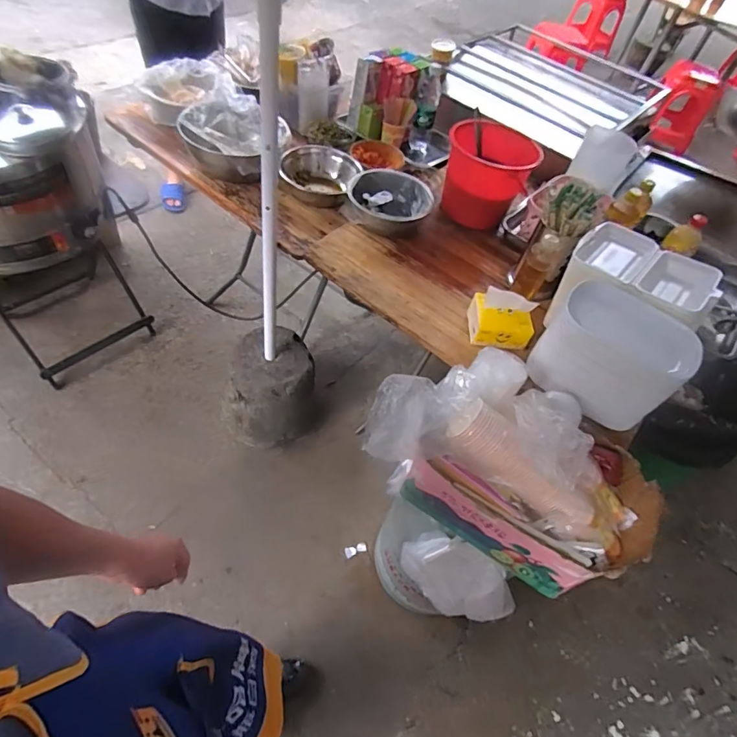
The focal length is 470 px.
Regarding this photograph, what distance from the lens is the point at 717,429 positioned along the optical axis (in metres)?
1.105

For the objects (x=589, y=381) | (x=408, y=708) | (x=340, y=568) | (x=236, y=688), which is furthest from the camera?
(x=340, y=568)

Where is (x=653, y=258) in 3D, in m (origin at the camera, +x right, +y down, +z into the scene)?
(0.543, -0.210, 0.903)

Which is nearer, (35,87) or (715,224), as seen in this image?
(35,87)

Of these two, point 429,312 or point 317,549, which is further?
point 317,549

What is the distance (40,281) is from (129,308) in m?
0.301

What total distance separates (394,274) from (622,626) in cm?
113.1

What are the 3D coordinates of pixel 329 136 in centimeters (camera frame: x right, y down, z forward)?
(-10.8, -63.9, 130.8)

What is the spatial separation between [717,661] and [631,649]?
0.223 meters

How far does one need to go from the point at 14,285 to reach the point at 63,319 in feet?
0.610

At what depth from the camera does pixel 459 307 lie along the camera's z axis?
1.008 metres

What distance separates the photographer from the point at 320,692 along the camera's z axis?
117.8 cm

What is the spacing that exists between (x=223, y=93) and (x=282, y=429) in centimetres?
90.7

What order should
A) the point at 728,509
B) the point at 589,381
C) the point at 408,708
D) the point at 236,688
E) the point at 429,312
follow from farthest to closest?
the point at 728,509 > the point at 408,708 > the point at 429,312 > the point at 589,381 > the point at 236,688

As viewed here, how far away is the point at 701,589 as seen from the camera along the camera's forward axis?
1356 millimetres

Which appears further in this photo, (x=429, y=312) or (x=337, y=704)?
(x=337, y=704)

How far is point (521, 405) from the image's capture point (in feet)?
2.320

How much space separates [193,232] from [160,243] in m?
0.154

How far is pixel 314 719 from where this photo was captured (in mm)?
1158

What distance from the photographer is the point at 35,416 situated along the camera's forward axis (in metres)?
1.450

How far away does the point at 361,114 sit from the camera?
135.0 cm

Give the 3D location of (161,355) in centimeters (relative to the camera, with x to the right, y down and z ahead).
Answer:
(-72.6, -4.7, 166.2)

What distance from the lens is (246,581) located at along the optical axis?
129.2 cm
